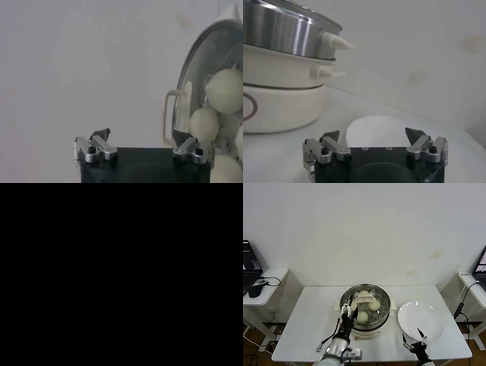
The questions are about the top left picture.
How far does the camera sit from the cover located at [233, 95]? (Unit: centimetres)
Around 27cm.
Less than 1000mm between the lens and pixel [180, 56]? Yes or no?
Yes.
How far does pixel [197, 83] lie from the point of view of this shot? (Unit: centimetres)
Around 36cm.
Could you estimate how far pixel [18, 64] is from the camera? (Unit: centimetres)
Around 66cm.
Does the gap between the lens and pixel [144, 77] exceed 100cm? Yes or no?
No.
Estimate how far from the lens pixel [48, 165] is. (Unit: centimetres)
Around 62cm.
